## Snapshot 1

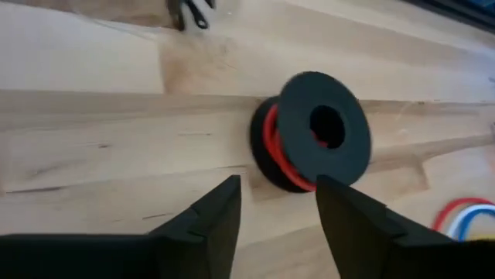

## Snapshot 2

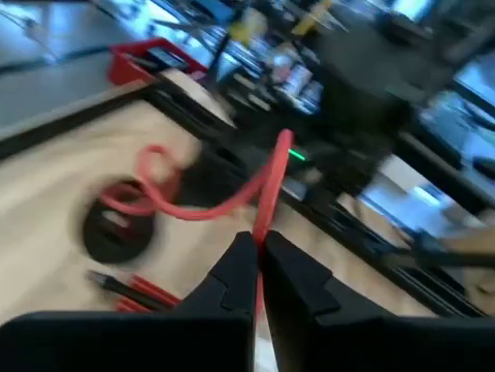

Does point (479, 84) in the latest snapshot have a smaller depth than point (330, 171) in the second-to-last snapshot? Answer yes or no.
No.
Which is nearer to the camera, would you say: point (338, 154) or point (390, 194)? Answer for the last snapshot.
Point (338, 154).
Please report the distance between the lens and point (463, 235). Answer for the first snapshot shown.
22 centimeters.
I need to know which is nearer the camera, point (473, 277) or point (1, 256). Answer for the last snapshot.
Point (1, 256).
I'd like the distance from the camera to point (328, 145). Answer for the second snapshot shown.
29 centimeters.
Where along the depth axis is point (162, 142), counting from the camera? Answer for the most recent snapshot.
54 centimeters.
